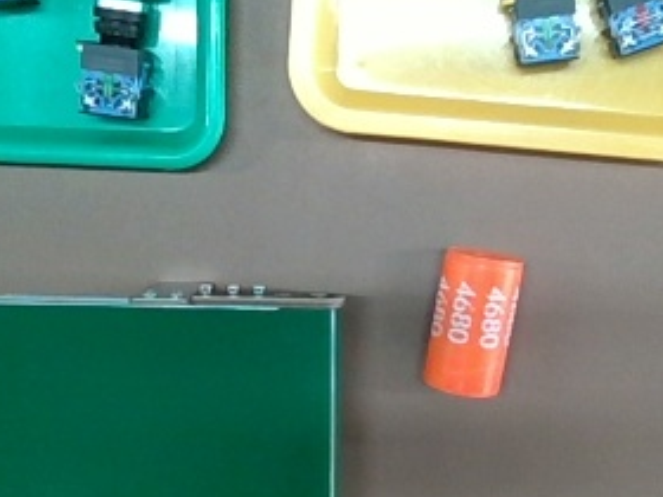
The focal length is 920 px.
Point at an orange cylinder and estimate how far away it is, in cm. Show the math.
Position in the image: (477, 282)
Endpoints: (459, 393), (485, 251)
Apparent span = sqrt((485 - 459)^2 + (393 - 251)^2) = 144 px
True span ≈ 8.4 cm
Distance from the camera = focal length * true span / apparent span = 920 * 8.4 / 144 = 53.7 cm
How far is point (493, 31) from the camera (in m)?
0.53
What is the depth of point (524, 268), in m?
0.53
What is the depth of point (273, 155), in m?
0.55
